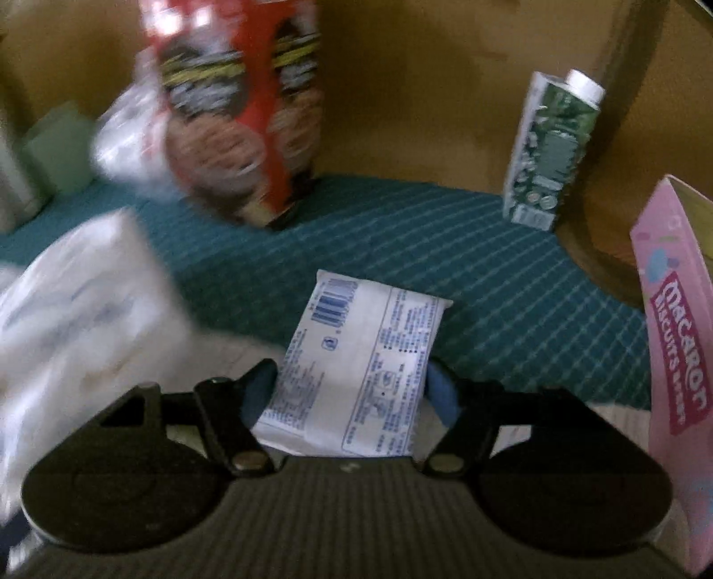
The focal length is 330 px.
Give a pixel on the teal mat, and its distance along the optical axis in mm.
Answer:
(513,275), 194 mm

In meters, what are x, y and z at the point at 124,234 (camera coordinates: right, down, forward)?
(-0.097, -0.023, 0.117)

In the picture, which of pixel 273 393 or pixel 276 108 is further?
pixel 276 108

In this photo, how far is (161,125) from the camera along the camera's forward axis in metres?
0.191

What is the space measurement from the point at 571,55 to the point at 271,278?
277 mm

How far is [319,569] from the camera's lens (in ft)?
0.106

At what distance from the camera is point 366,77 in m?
0.225

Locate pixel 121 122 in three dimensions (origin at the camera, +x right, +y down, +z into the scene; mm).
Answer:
(-198, -143, 208)

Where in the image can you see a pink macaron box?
[678, 347]

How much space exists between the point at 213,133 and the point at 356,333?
137mm

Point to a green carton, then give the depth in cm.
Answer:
(552, 151), 18.1 cm

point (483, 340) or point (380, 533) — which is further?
point (483, 340)

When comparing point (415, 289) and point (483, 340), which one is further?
point (415, 289)

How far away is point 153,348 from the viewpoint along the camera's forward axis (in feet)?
0.368

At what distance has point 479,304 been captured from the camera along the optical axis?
0.180m

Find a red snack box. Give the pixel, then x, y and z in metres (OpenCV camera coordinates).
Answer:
(250, 111), at (-0.054, -0.095, 0.154)

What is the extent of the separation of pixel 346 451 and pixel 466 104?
255 mm

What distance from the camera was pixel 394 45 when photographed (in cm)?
19.9

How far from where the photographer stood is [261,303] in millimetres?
179

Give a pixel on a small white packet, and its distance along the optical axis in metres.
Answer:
[356,364], 0.130 metres

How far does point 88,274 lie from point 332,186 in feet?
0.615

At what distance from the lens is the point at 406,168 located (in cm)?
28.2
